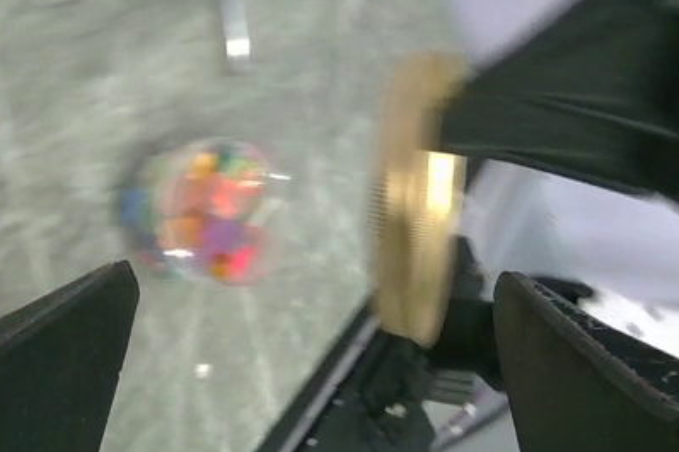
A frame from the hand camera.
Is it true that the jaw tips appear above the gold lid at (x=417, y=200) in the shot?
no
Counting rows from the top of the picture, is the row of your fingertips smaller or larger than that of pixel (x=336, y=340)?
smaller
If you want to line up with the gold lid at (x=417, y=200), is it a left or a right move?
right
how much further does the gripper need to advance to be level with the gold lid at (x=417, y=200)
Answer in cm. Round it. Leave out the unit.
5
